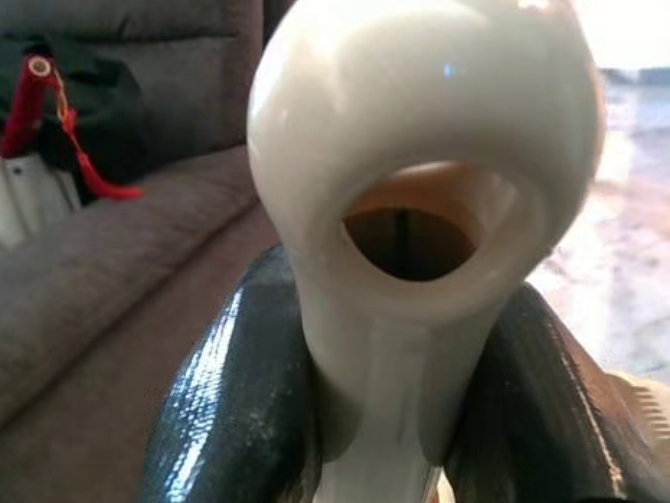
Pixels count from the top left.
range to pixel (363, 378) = 0.064 meters
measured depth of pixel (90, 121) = 0.801 meters
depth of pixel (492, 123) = 0.064 meters
